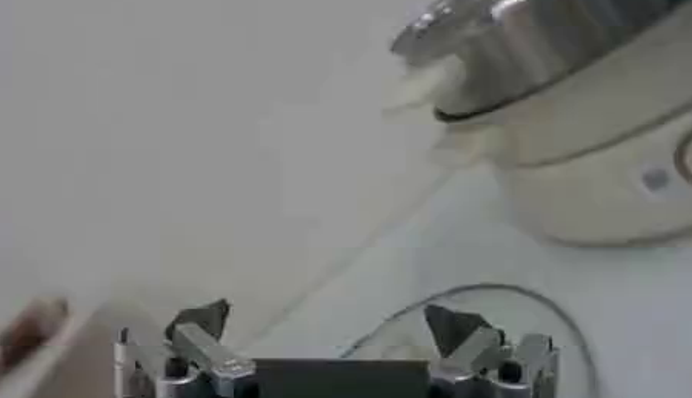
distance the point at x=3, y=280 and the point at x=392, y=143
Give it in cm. 58.0 cm.
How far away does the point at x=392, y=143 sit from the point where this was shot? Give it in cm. 71.7 cm.
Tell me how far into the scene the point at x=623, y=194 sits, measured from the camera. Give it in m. 0.365 m.
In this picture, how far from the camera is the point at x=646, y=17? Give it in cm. 29.1 cm.
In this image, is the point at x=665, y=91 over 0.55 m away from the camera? No.
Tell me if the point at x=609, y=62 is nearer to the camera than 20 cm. No.
